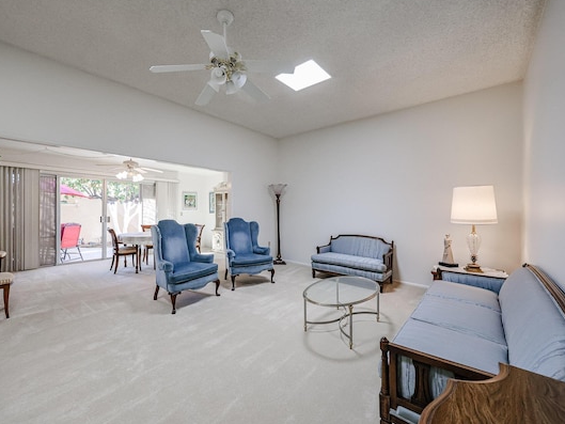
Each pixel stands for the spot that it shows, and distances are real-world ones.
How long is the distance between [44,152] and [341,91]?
605cm

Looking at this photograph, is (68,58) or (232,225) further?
(232,225)

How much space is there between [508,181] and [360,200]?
2.04 meters

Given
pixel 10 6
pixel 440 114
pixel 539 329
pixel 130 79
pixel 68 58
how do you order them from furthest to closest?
pixel 440 114 → pixel 130 79 → pixel 68 58 → pixel 10 6 → pixel 539 329

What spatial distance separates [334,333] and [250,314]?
100 cm

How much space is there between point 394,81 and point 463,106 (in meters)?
1.28

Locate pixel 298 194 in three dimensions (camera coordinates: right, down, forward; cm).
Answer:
(33, -39, 585)

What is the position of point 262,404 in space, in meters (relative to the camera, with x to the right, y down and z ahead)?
(-0.15, 1.28, 1.65)

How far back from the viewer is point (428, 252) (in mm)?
4310

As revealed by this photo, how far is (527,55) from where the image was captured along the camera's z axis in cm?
307

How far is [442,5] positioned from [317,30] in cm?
106

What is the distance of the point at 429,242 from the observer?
14.1 ft

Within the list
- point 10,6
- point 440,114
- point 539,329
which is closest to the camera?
point 539,329

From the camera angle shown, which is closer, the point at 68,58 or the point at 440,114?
the point at 68,58

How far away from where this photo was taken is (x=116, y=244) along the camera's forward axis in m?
4.80

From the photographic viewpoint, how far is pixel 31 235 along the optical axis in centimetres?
486

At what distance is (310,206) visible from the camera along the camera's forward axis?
567 cm

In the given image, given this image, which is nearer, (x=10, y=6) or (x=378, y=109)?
(x=10, y=6)

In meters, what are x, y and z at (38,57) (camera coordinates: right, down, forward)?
(-2.91, -1.84, 2.72)

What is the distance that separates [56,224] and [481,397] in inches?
285

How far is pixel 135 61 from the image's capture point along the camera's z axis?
9.53ft

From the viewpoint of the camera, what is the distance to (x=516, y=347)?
149 cm

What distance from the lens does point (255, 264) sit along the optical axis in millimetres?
4149
